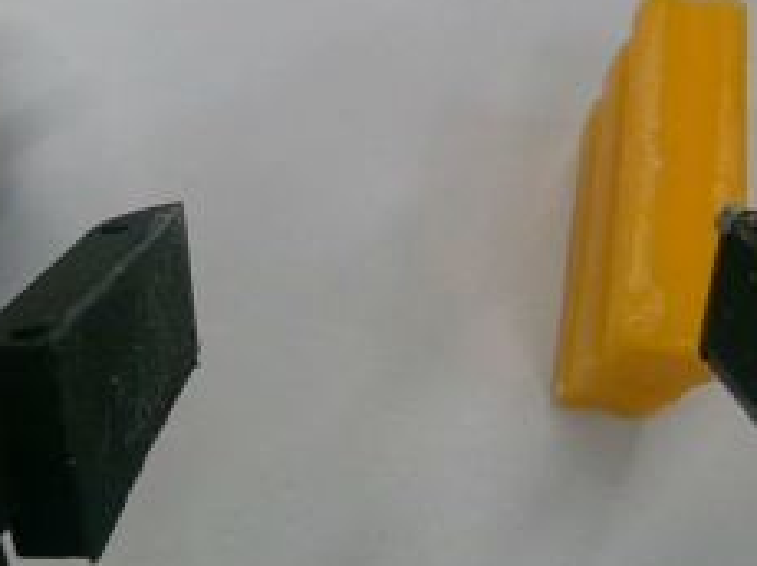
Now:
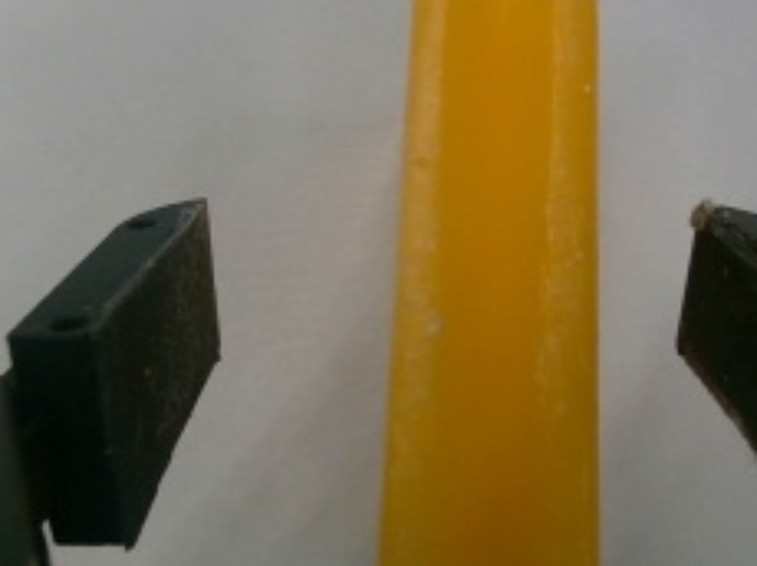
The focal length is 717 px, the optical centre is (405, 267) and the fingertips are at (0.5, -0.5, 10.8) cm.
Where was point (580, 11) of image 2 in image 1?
[739, 37]
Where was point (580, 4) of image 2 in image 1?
[739, 34]
